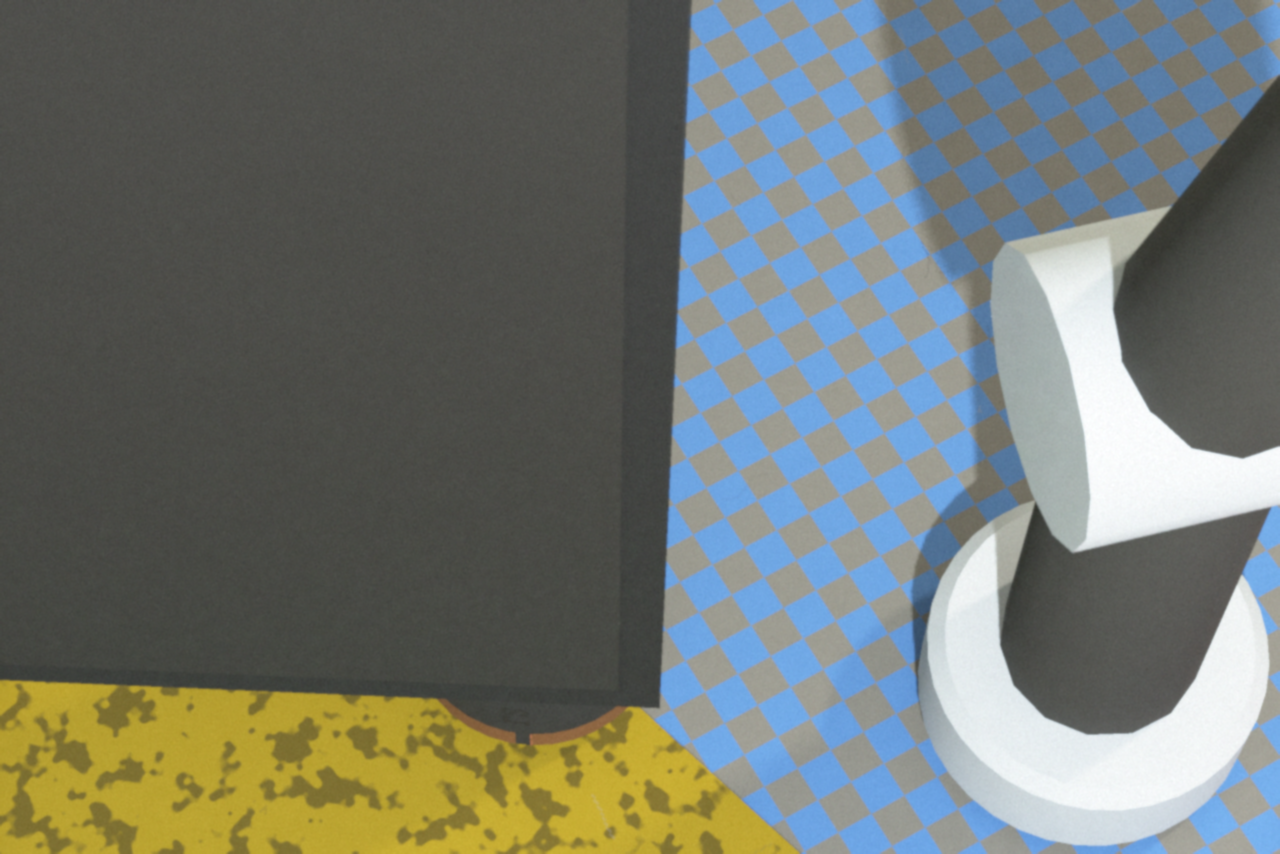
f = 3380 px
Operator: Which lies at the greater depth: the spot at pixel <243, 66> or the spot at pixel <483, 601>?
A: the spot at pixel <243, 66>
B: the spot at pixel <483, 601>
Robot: B: the spot at pixel <483, 601>
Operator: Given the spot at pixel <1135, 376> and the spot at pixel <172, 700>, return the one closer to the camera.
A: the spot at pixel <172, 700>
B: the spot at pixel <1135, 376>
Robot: B: the spot at pixel <1135, 376>
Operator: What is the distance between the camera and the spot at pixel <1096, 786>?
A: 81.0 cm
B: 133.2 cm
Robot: A: 81.0 cm
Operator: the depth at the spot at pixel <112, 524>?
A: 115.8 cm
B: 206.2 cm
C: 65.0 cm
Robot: C: 65.0 cm
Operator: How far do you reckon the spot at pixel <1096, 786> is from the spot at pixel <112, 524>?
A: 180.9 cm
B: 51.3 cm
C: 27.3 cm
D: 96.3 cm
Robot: C: 27.3 cm
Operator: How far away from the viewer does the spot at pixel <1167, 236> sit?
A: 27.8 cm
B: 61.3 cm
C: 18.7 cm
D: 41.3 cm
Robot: B: 61.3 cm
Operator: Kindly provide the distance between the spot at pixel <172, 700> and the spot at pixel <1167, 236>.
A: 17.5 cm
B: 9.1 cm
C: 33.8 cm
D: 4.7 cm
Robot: C: 33.8 cm
